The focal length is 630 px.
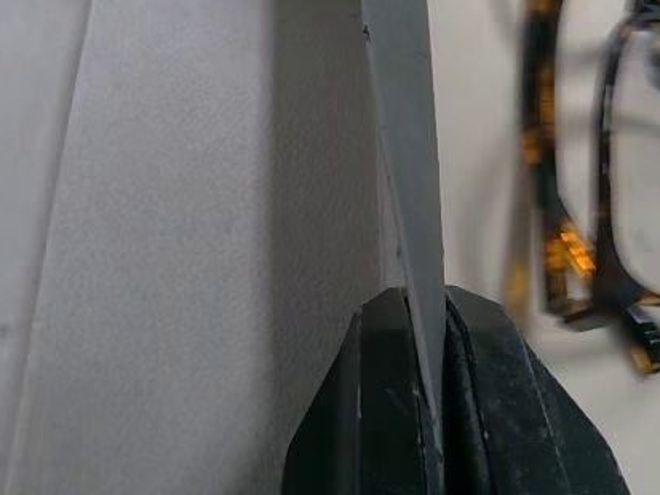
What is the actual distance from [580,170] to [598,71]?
0.027 meters

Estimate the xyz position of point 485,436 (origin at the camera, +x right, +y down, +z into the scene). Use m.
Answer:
(0.015, 0.019, 0.062)

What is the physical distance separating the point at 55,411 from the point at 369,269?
6.1cm

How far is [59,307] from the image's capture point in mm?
117

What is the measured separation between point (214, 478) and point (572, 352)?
71 mm

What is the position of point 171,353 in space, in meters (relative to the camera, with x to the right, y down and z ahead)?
(-0.027, 0.019, 0.112)

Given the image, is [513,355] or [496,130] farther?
[496,130]

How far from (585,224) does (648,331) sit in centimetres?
2.5

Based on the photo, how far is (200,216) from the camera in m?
0.123

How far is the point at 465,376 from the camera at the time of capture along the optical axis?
68mm

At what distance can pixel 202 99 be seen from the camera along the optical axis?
5.24 inches

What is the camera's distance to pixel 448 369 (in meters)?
0.071

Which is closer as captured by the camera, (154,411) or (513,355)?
(513,355)

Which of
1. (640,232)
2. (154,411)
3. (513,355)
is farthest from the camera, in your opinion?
(640,232)

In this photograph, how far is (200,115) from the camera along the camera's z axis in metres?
0.132

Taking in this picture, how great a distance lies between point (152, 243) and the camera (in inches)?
4.75

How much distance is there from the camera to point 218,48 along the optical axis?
13.8 centimetres

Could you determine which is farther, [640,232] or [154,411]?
[640,232]

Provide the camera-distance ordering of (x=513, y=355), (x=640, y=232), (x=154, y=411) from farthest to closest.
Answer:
(x=640, y=232) > (x=154, y=411) > (x=513, y=355)

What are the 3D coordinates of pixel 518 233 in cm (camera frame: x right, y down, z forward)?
(3.9, -0.3, 12.9)

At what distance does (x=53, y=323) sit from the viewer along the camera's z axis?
0.116m

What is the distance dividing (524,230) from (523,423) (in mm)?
73

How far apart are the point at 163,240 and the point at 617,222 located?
0.093 m
